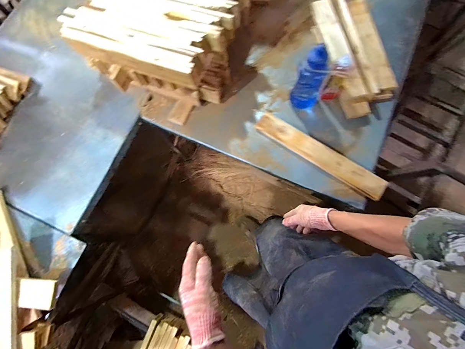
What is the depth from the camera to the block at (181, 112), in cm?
91.2
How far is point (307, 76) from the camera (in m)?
0.745
